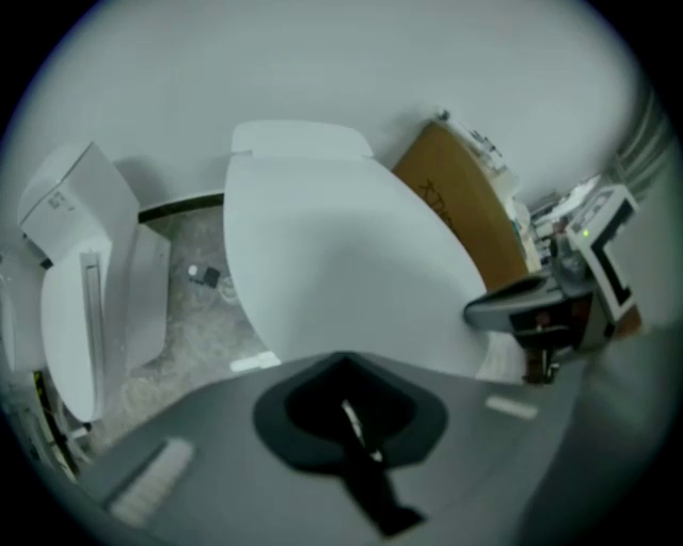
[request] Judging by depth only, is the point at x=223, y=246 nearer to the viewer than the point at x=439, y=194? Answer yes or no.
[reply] no
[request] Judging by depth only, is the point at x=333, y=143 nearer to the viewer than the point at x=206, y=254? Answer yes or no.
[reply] yes
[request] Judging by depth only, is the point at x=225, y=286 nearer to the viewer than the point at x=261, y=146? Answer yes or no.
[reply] no
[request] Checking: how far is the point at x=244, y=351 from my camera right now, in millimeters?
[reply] 582 mm, roughly.
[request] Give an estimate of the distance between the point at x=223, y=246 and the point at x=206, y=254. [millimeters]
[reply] approx 91 mm
